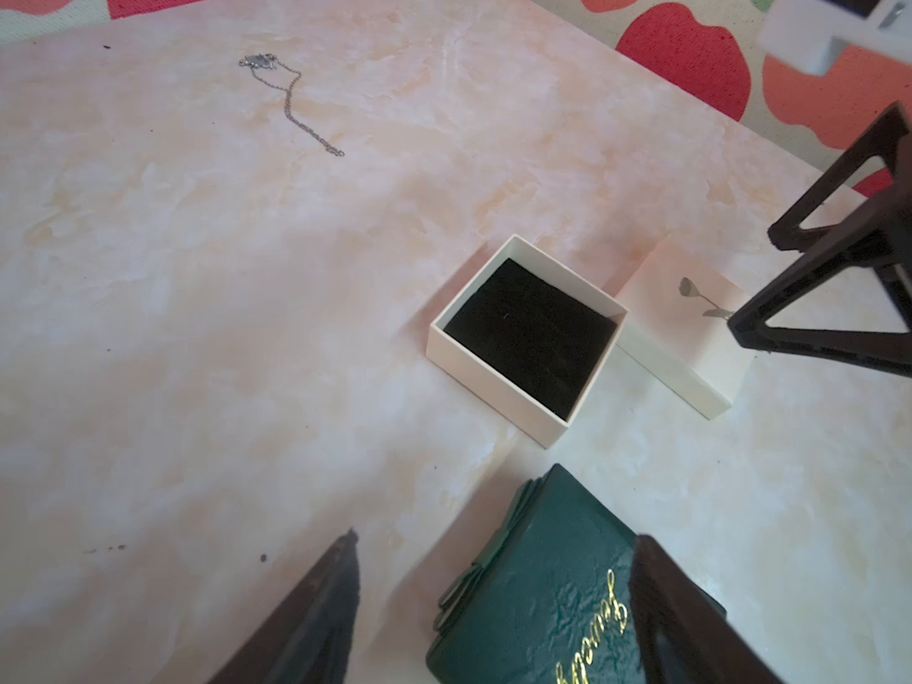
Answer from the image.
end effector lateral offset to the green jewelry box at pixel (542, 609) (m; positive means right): 0.016
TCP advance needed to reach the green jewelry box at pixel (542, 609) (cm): 2.9
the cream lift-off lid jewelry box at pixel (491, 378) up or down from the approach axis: down
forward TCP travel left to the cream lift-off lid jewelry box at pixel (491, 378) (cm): 11.5
